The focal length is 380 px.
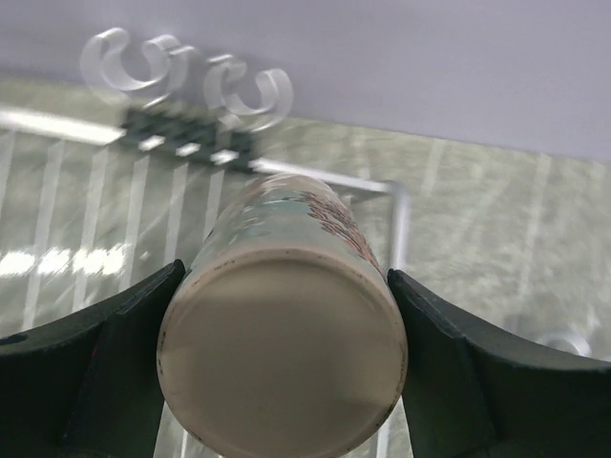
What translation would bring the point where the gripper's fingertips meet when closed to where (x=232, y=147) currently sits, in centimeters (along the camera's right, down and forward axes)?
(-4.9, -8.3, 13.9)

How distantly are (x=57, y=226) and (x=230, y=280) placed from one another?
0.218 m

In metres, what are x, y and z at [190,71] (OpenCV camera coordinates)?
(-0.086, -0.122, 0.282)

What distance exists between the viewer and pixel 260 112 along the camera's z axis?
30.0cm

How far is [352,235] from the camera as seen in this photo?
125mm

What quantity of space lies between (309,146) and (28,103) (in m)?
0.203

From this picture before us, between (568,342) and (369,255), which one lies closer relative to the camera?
(369,255)

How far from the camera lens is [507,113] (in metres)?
0.393

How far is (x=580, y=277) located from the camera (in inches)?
17.11

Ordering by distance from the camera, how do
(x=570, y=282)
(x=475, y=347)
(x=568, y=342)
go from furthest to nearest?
(x=570, y=282) > (x=568, y=342) > (x=475, y=347)

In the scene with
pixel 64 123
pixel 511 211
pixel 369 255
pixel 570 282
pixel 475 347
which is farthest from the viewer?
pixel 570 282

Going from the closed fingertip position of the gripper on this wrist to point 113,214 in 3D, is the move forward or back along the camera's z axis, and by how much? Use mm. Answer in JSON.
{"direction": "forward", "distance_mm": 114}

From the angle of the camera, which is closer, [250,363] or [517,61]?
[250,363]

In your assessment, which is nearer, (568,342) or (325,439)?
(325,439)

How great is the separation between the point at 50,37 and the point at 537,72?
0.461m

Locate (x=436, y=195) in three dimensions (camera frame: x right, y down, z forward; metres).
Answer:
(0.129, -0.035, 0.364)

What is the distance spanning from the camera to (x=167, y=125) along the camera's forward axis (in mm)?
274

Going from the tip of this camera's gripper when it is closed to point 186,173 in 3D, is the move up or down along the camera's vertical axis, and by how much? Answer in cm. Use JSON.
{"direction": "up", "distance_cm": 6.2}

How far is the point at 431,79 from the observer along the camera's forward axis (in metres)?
0.359

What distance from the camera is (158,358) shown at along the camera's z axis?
0.096 meters

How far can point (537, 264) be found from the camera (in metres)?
0.410

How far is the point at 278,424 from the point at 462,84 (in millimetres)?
376

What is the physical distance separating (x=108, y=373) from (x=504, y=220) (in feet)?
1.326

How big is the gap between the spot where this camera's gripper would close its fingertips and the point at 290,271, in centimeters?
5.8

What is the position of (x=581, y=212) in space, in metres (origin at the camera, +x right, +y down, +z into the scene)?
(0.330, -0.023, 0.440)

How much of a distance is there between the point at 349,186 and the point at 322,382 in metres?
0.249

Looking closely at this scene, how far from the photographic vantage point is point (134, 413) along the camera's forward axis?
0.103 meters
